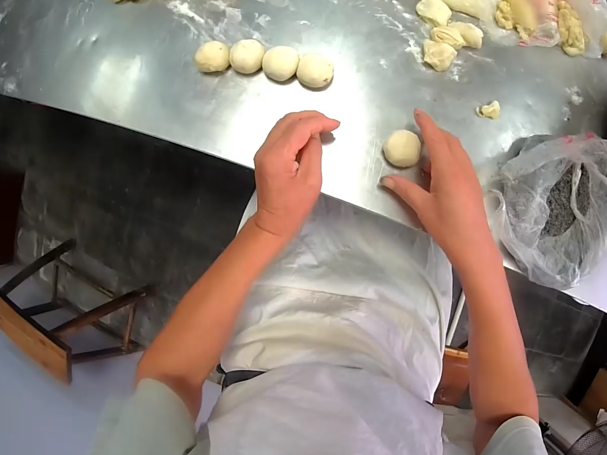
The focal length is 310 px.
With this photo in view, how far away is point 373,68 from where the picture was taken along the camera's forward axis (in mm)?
363

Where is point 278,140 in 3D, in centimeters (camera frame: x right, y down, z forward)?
(-2.6, -8.6, 29.9)

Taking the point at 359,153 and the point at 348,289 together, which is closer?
the point at 359,153

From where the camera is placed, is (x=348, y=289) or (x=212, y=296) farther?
(x=348, y=289)

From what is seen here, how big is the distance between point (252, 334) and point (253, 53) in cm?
36.7

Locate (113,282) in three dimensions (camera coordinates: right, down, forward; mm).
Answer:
(-854, 228, 1190)

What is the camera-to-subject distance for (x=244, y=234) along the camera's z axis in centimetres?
34.6

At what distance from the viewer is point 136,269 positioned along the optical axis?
1.25 meters

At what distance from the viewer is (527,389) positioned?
255 mm

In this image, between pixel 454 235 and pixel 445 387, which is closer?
pixel 454 235

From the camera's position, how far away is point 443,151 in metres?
0.30

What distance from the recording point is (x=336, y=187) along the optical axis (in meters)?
0.38

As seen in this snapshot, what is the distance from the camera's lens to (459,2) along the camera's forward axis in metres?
0.33

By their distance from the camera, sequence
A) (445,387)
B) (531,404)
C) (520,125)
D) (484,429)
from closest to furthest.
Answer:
1. (531,404)
2. (484,429)
3. (520,125)
4. (445,387)

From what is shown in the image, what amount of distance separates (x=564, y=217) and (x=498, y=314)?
8.24 inches

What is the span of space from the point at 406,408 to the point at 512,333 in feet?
0.47

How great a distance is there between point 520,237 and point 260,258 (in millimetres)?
334

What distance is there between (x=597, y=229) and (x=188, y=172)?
1283 mm

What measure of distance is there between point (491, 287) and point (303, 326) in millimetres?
240

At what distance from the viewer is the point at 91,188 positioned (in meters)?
1.23

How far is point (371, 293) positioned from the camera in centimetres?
45.8

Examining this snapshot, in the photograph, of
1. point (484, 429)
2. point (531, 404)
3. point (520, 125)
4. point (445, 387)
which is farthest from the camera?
point (445, 387)

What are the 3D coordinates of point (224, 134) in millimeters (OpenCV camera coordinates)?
(-101, -116, 372)
